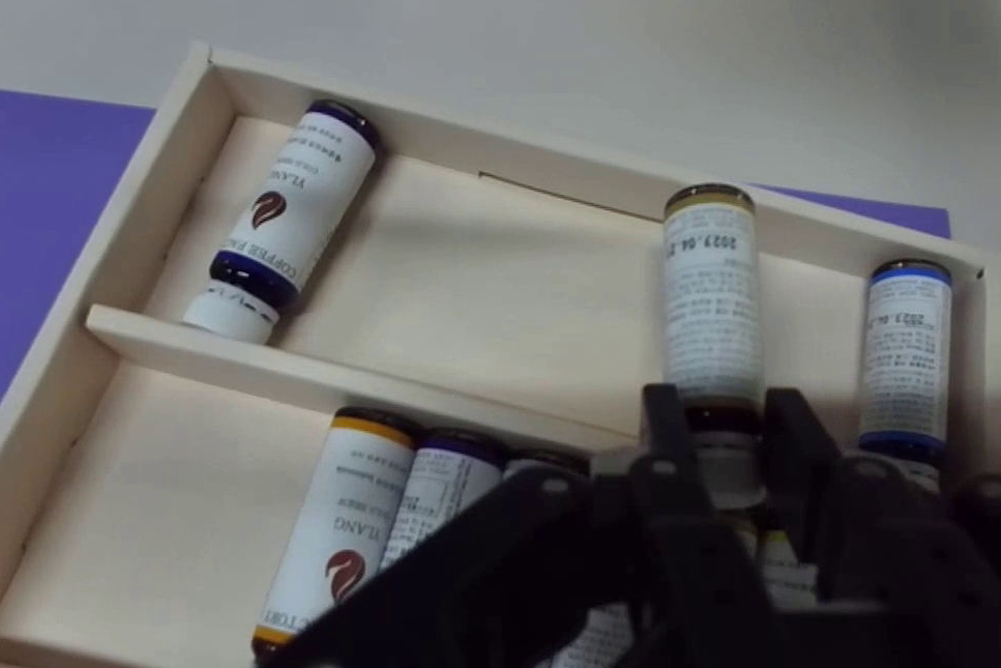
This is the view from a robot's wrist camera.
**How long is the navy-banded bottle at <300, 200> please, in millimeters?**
77 mm

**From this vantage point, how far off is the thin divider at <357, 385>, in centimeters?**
19.8 cm

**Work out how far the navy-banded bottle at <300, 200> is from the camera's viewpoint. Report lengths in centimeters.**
21.4 cm

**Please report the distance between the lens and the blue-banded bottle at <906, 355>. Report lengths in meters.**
0.225 m

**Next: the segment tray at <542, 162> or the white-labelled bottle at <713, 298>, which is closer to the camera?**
the white-labelled bottle

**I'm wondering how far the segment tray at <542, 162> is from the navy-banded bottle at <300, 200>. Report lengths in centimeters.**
7.3 cm

